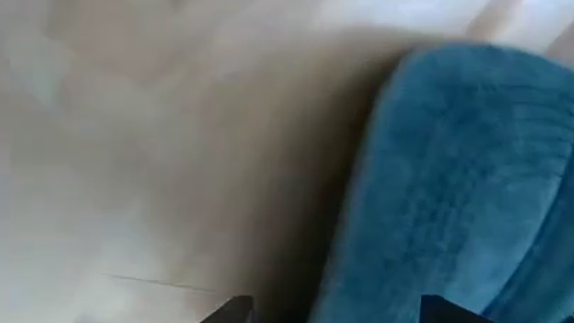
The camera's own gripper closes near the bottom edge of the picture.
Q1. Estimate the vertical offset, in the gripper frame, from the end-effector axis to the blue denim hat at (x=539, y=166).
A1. For the arm to point straight at the blue denim hat at (x=539, y=166), its up/down shift in the tool frame is 2.5 cm up.

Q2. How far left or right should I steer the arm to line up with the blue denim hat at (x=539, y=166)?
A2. The horizontal offset in the image from the tool tip to the blue denim hat at (x=539, y=166) is 6.8 cm to the right.

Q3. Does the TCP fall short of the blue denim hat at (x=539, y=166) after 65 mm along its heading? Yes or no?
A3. No.

